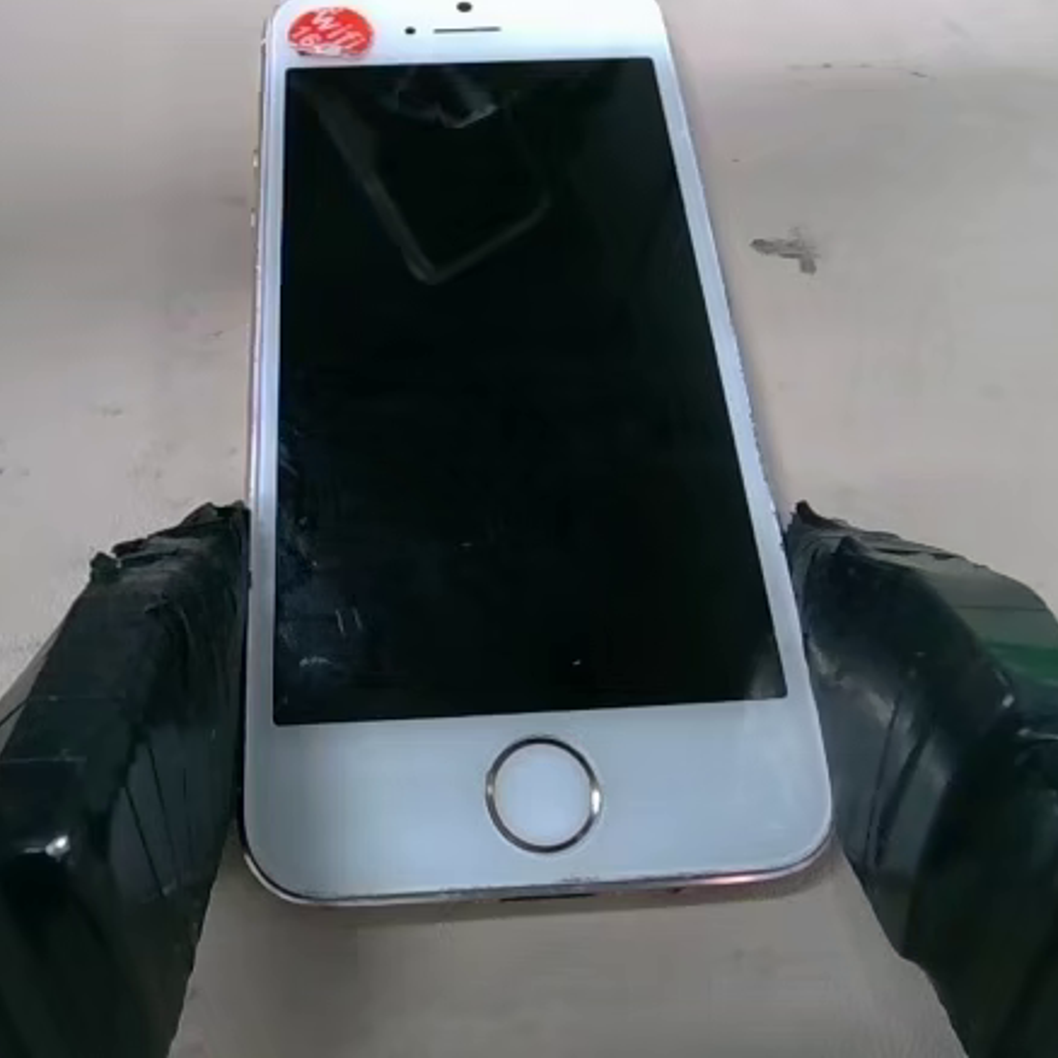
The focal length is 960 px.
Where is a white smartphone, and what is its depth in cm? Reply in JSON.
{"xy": [527, 682], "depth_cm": 9.3}
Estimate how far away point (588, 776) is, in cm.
8.9
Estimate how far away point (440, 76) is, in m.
0.13
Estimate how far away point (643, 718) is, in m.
0.09
